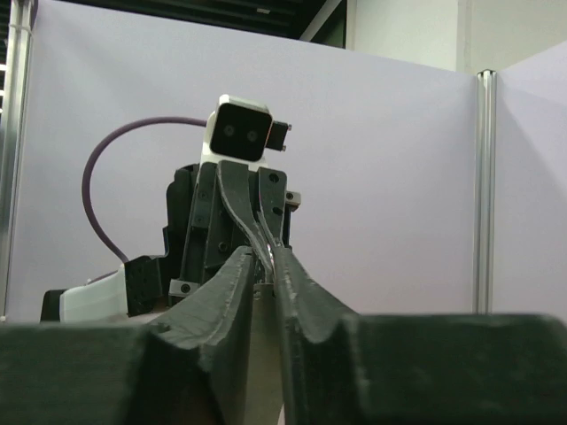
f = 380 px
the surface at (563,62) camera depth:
0.80m
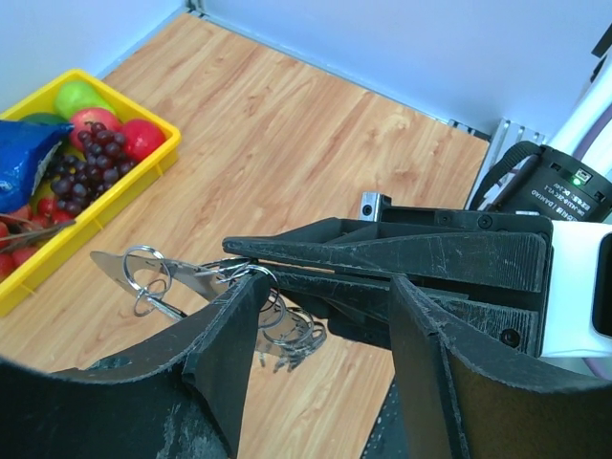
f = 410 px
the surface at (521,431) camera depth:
0.05m
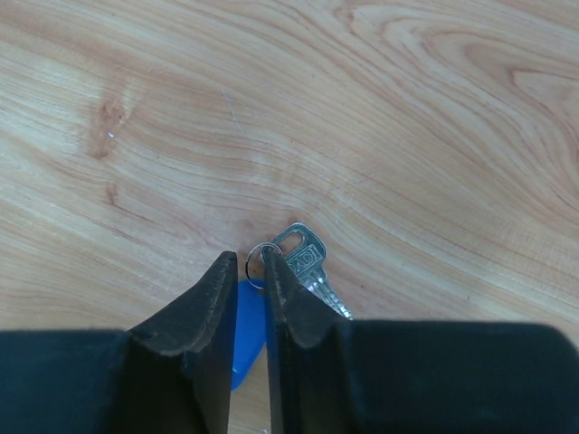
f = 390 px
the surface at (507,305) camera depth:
0.16m
